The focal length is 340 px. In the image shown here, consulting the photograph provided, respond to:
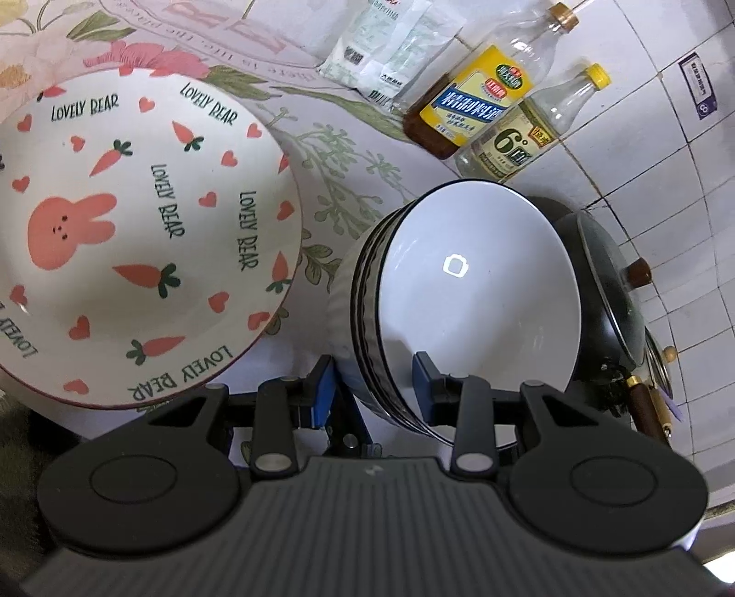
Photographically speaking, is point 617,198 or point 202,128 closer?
point 202,128

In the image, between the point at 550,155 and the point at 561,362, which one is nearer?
the point at 561,362

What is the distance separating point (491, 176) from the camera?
42.7 centimetres

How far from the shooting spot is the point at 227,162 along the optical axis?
19.0 cm

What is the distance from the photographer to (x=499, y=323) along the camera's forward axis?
172 mm

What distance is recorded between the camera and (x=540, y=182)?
1.616ft

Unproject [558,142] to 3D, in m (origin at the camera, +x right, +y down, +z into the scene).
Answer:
(0.279, -0.211, 0.424)

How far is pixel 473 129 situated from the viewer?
0.376 metres

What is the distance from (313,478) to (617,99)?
0.540 meters

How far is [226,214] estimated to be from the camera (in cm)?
18.2

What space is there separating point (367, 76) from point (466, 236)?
275mm

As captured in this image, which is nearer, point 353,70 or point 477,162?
point 353,70

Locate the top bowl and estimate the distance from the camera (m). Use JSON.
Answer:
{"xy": [482, 321], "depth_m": 0.174}

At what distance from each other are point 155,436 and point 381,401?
9.0 cm

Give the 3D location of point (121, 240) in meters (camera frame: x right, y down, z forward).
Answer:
(-0.126, -0.022, 0.140)

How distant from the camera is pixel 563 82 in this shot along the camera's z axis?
32.2 cm

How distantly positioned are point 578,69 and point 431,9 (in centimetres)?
20.6

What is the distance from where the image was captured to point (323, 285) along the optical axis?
0.234 meters
